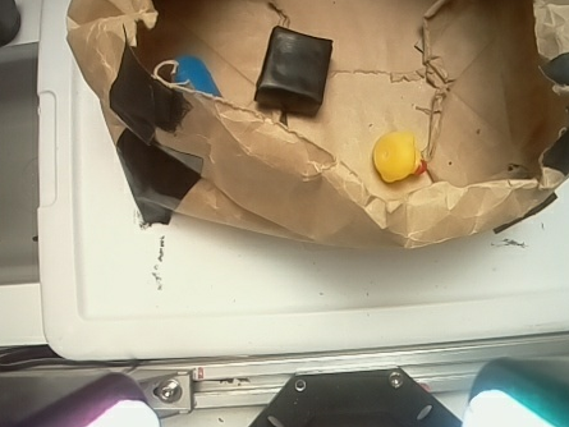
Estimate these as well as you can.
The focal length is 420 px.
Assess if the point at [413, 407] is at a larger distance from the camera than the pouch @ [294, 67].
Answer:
nope
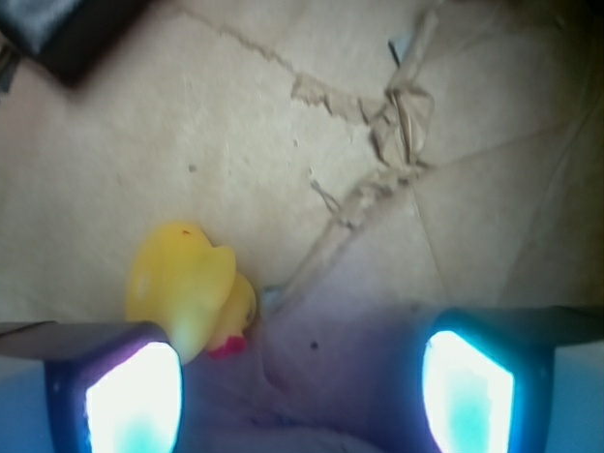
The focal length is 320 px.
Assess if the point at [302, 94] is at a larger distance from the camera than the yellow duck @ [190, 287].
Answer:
yep
